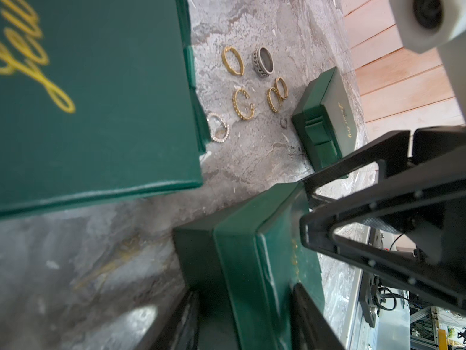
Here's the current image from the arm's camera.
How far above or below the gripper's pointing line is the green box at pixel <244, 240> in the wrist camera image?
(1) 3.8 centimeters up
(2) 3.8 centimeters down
1
